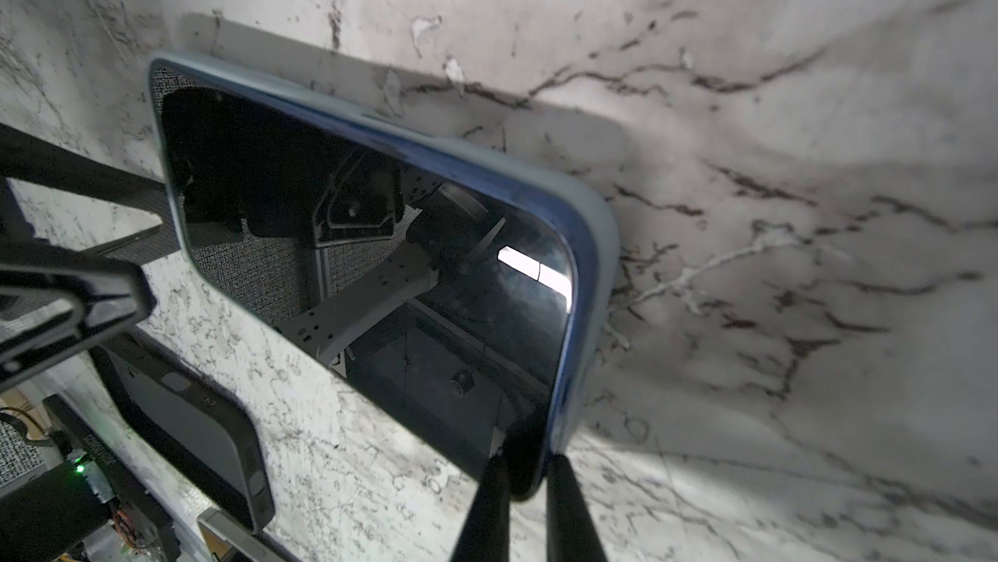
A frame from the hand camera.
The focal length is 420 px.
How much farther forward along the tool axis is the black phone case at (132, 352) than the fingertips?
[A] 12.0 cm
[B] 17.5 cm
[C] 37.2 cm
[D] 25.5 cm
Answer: [A] 12.0 cm
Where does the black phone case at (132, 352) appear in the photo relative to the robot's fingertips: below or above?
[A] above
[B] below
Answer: [A] above
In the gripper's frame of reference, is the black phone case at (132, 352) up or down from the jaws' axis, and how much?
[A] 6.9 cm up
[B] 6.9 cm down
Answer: [B] 6.9 cm down
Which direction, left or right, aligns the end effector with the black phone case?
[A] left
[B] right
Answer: [A] left
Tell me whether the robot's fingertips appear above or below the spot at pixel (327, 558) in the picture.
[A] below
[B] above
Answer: [B] above
